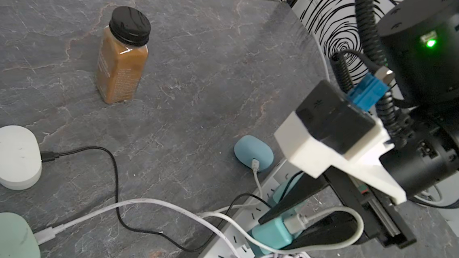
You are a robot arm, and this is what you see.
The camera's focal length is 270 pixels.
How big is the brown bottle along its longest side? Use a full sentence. The maximum extent of the brown bottle is roughly 4.2 inches.
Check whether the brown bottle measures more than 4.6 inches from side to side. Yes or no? No
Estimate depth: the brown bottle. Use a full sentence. The camera sees the brown bottle at a depth of 11.8 inches.
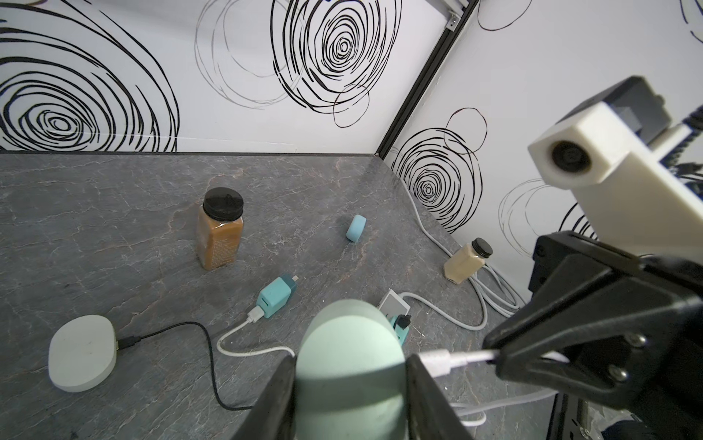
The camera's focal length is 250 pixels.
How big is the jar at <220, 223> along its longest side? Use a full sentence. The maximum extent of the jar at <220, 223> is roughly 4.1 inches.
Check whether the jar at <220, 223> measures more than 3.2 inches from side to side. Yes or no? No
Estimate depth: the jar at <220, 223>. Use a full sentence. The camera sees the jar at <220, 223> at a depth of 11.4 inches.
